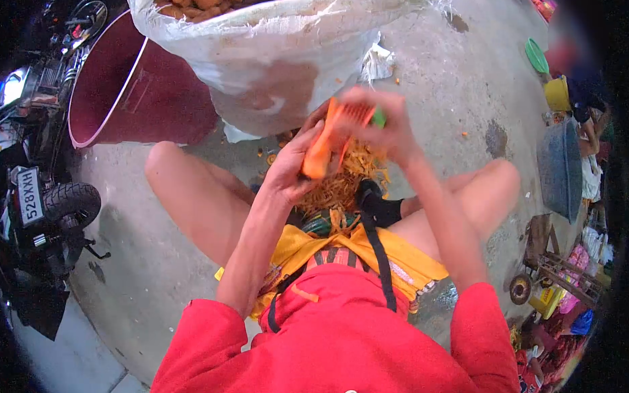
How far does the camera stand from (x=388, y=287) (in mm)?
344

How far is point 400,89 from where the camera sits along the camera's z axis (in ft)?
2.415

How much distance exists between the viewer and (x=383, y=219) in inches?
23.47

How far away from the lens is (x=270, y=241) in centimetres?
32.4

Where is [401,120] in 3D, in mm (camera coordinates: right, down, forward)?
(117, -100, 247)

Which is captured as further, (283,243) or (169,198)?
(283,243)

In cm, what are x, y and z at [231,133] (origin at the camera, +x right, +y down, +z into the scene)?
(-30.5, -23.5, 70.9)

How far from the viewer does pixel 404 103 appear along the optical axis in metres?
0.242

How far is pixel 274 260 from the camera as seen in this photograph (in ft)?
1.262

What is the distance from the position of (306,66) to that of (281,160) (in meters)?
0.196

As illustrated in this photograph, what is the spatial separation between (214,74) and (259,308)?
0.477 meters

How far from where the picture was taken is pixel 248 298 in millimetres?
318

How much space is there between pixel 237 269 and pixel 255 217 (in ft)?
0.311

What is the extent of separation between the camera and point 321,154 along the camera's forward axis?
29.9cm

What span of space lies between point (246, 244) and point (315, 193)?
18.64 inches

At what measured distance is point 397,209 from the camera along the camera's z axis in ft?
1.891

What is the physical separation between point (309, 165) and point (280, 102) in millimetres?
245

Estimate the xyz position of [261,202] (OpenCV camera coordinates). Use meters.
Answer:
(-0.081, 0.009, 0.316)

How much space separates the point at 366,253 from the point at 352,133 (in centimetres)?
23.5
